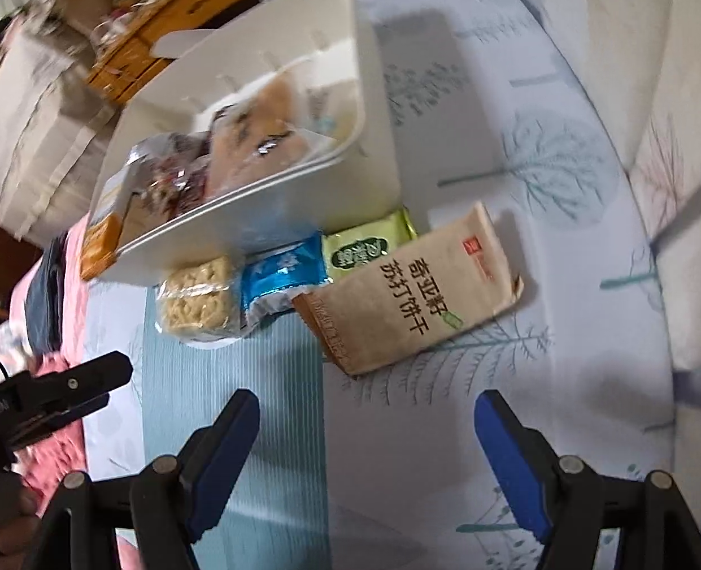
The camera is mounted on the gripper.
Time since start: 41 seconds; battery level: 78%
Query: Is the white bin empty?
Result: No, the white bin has packaged items in it.
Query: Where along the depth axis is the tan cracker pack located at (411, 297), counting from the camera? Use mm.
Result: 192 mm
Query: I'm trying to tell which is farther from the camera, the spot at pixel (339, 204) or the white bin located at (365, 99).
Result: the spot at pixel (339, 204)
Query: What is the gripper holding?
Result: Nothing
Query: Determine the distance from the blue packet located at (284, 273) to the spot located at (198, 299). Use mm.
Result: 83 mm
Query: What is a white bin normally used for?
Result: It is normally used for storing and carrying things.
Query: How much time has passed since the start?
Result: 41 seconds
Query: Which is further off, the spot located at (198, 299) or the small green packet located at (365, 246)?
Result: the spot located at (198, 299)
